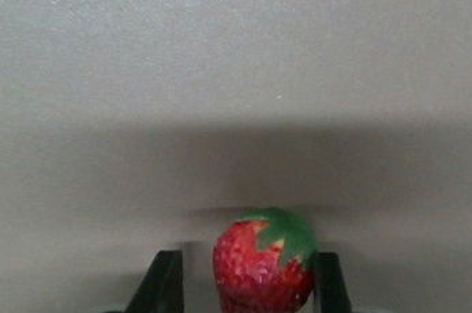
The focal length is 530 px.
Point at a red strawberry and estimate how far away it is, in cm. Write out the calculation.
Location: (265, 253)
Edges: (216, 277), (313, 257)
Apparent size = sqrt((313 - 216)^2 + (277 - 257)^2) = 99 px
True size: about 2.8 cm
Distance = focal length * true size / apparent size = 530 * 2.8 / 99 = 15.0 cm
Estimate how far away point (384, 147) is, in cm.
16.8
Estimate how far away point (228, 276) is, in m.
0.143
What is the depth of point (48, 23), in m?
0.160
